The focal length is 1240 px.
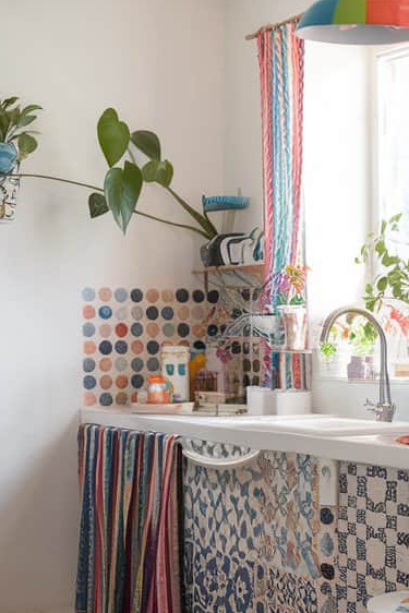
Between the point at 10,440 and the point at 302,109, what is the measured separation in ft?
5.79

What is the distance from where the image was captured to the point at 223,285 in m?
5.44

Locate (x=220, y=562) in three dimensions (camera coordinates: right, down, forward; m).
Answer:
(0.05, 0.84, 4.05)

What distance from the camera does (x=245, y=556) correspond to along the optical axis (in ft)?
12.7

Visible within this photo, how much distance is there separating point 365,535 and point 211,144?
2.68 meters

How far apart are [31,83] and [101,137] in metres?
0.41

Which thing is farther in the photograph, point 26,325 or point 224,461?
point 26,325

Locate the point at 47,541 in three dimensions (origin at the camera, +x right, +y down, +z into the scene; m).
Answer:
(-0.65, 0.98, 5.14)

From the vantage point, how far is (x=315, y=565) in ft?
11.3

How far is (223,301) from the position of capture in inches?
215

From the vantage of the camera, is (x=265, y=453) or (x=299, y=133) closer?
(x=265, y=453)

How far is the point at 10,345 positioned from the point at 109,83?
1.19m

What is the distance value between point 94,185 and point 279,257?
2.99 feet

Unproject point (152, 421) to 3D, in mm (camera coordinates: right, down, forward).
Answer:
(-190, 419, 4512)

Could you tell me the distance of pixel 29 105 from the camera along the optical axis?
16.8 feet

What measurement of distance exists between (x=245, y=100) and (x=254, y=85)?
0.32 ft

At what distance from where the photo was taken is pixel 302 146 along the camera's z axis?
4.79 meters

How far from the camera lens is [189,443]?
14.0 feet

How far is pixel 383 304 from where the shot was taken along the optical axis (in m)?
4.55

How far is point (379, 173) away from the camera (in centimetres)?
472

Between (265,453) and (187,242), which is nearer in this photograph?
(265,453)
